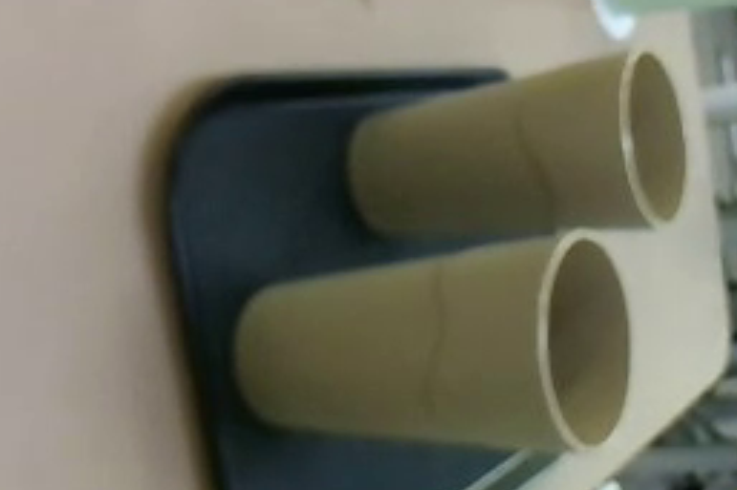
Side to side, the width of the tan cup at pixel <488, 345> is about 0.07 metres.
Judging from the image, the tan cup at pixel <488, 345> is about 0.17 metres long.
